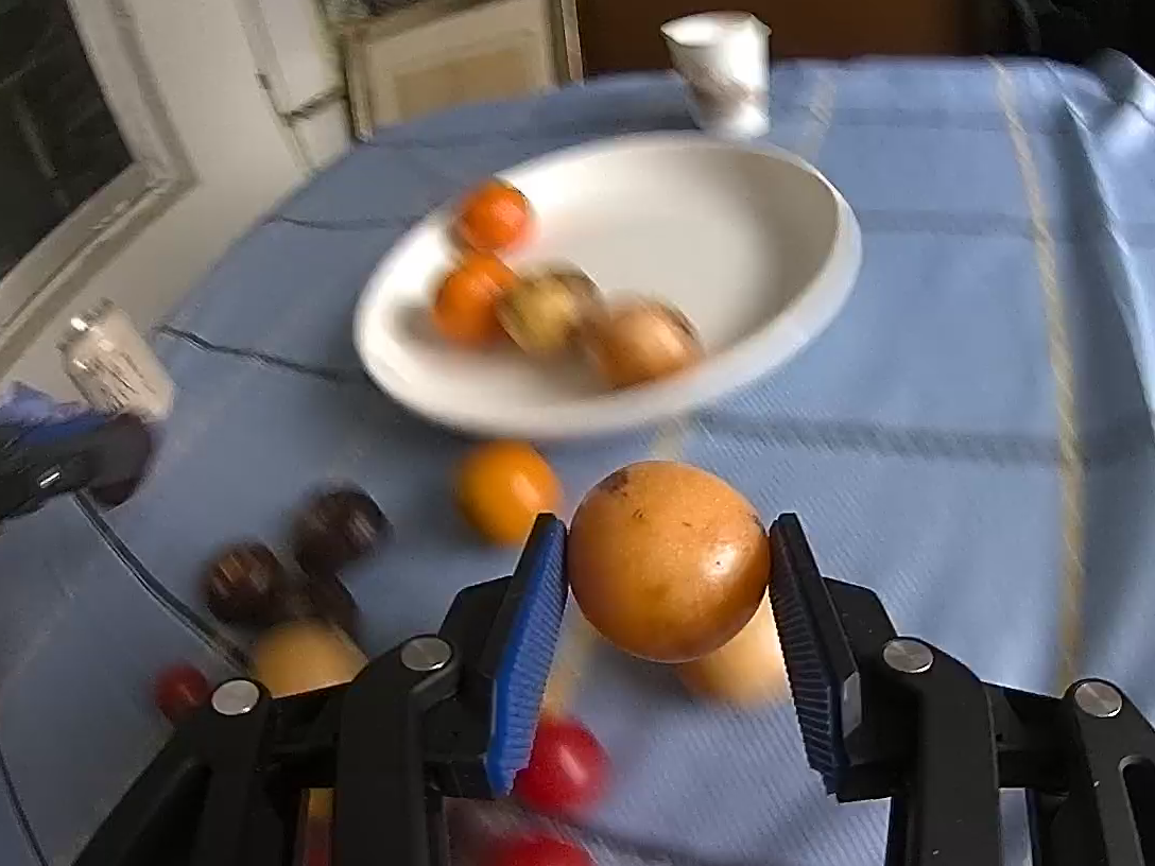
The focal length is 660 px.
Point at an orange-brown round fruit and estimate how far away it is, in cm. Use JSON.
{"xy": [668, 560], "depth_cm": 10.8}
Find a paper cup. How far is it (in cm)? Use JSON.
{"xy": [716, 48], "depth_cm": 44.0}
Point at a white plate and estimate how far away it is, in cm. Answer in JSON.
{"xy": [739, 235], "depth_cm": 35.9}
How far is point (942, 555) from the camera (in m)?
0.20
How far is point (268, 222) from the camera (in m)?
0.56
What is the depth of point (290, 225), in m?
0.55
